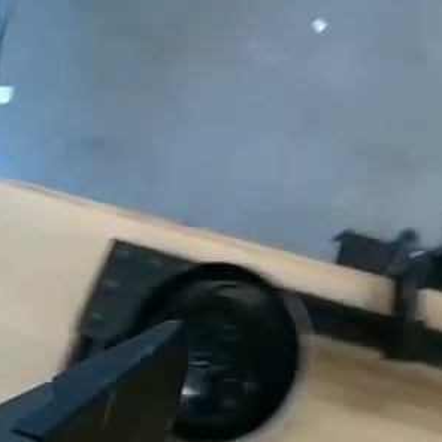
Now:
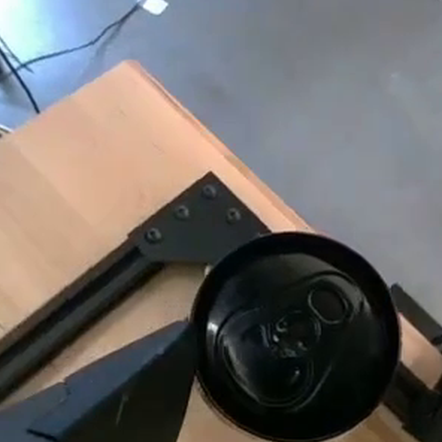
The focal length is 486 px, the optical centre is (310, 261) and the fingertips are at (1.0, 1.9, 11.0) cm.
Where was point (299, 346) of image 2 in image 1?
[222, 359]
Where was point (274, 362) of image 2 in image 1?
[211, 377]
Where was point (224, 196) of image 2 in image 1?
[138, 252]
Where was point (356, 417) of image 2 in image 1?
[288, 381]
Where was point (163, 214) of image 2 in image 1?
[96, 296]
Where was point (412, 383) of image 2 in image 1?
[371, 317]
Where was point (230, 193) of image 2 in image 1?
[140, 247]
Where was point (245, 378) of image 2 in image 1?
[200, 404]
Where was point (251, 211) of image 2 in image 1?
[166, 253]
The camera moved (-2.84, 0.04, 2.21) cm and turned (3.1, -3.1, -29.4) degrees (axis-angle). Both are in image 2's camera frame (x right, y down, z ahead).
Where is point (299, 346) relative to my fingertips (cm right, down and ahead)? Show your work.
Same point in image 1: (222, 359)
Lens distortion: small
Corrected for the turn = (222, 359) rotated by (-3.1, 3.1, 29.4) degrees = (204, 335)
Shift in x = 204 - 299 = -95 px
Pixels from centre = 204 - 310 = -106 px
Depth = (focal length × move right - pixels from centre × move ahead) / shift = (486 × (-2.84) - (-106) × 2.21) / (-95) = (-1380.24 - (-234.26)) / (-95) = -1145.98 / (-95) = 12.1 cm
Right of the camera = (x - centre x) × depth / focal length = (299 - 310) × 12.1 / 486 = -0.3 cm
Down from the camera = (y - centre y) × depth / focal length = (346 - 261) × 12.1 / 486 = 2.1 cm
From the fingertips = (right, down, depth) - fingertips = (-0.3, 2.1, 12.1) - (1.0, 1.9, 11.0) = (-1.3, 0.2, 1.1) cm
If I closed now, would that point be between the fingertips? maybe
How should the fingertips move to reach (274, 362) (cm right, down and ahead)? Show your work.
Same point in image 1: (211, 377)
Lens distortion: small
Corrected for the turn = (211, 377) rotated by (-3.1, 3.1, 29.4) degrees = (186, 345)
Shift in x = 186 - 274 = -88 px
Pixels from centre = 186 - 310 = -124 px
Depth = (focal length × move right - pixels from centre × move ahead) / shift = (486 × (-2.84) - (-124) × 2.21) / (-88) = (-1380.24 - (-274.04)) / (-88) = -1106.2 / (-88) = 12.6 cm
Right of the camera = (x - centre x) × depth / focal length = (274 - 310) × 12.6 / 486 = -0.9 cm
Down from the camera = (y - centre y) × depth / focal length = (362 - 261) × 12.6 / 486 = 2.6 cm
From the fingertips = (right, down, depth) - fingertips = (-0.9, 2.6, 12.6) - (1.0, 1.9, 11.0) = (-1.9, 0.7, 1.6) cm
If I closed now, would that point be between the fingertips? maybe
